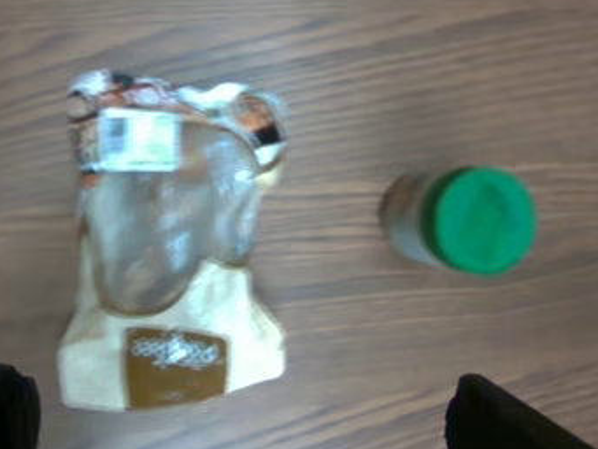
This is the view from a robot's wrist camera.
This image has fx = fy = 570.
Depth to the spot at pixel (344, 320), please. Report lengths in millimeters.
about 433 mm
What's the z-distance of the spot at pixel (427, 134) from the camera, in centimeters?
about 44.0 cm
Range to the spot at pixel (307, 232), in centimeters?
about 42.2 cm
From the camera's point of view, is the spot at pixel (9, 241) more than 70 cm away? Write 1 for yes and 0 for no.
0
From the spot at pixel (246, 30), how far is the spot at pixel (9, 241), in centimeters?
about 22.2 cm
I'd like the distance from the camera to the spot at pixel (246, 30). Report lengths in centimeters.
about 40.1 cm
